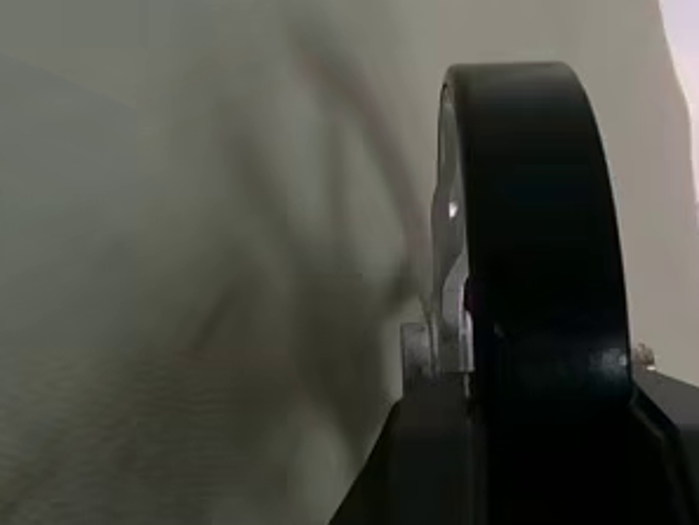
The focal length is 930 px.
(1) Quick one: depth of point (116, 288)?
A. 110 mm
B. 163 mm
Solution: A
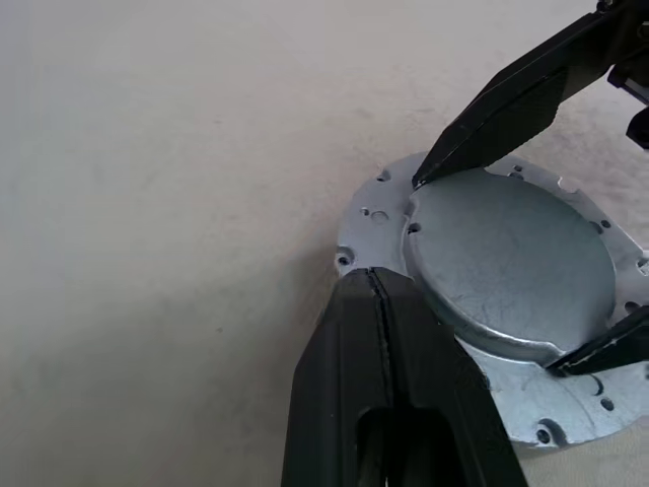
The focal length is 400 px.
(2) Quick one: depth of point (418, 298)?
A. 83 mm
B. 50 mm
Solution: A
